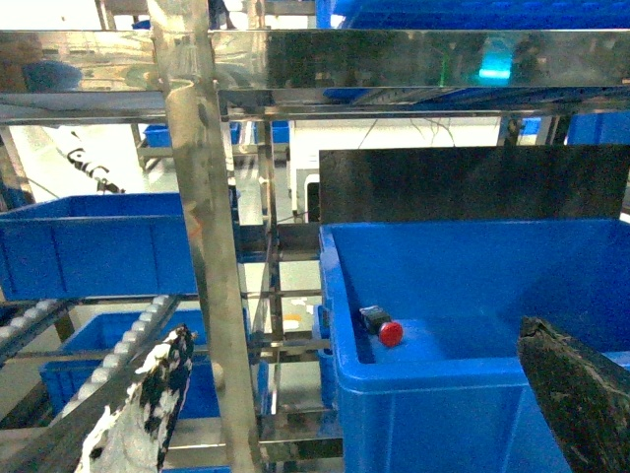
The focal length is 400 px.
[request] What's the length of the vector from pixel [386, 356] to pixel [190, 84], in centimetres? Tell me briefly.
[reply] The actual distance between pixel [386, 356] and pixel [190, 84] is close to 44.4 centimetres.
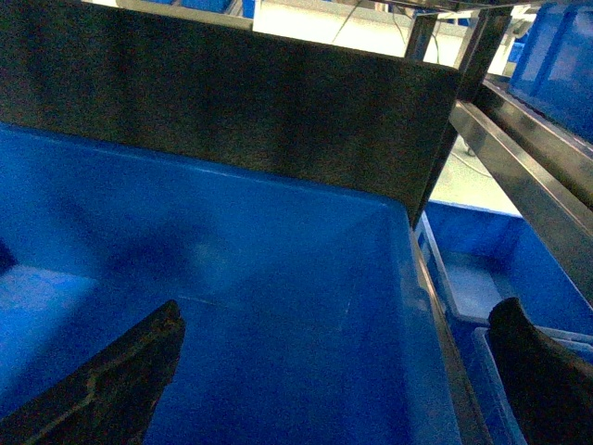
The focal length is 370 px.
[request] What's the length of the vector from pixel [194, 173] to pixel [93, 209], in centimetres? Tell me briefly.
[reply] The actual distance between pixel [194, 173] and pixel [93, 209] is close to 12.1 centimetres.
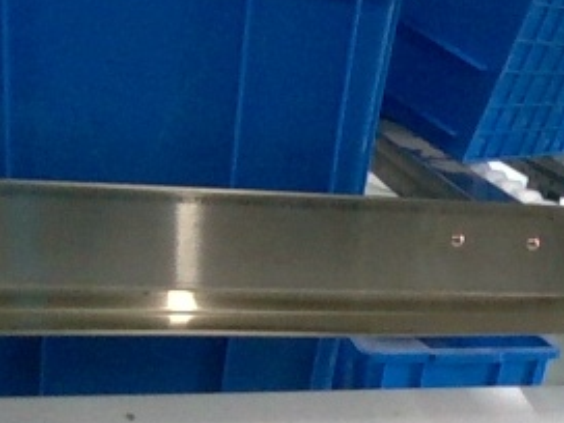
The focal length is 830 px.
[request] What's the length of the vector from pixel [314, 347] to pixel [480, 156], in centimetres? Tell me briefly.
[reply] The actual distance between pixel [314, 347] and pixel [480, 156] is close to 28.3 centimetres.
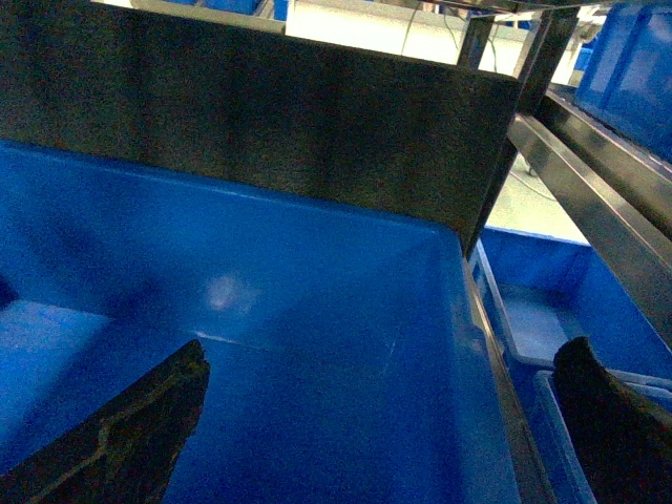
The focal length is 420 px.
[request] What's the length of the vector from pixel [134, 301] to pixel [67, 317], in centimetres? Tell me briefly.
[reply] The actual distance between pixel [134, 301] and pixel [67, 317] is close to 7.5 centimetres.
